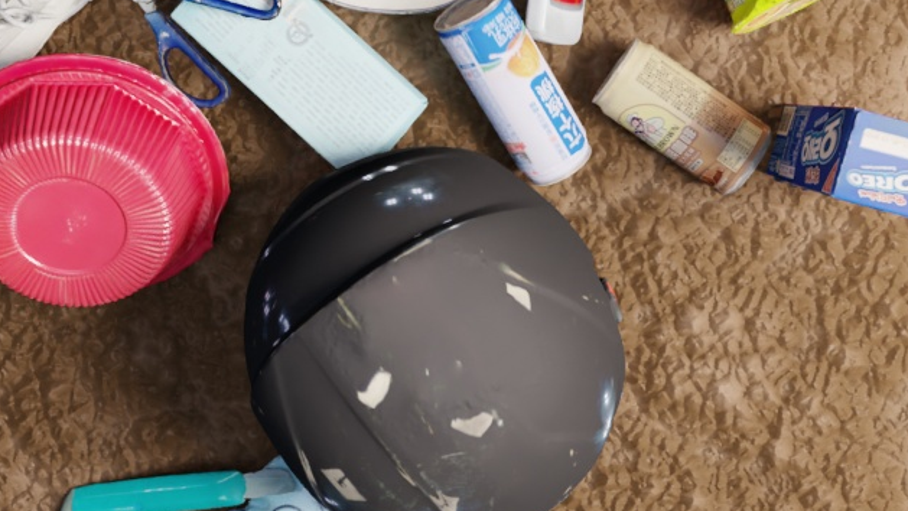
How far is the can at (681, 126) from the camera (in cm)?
91.8
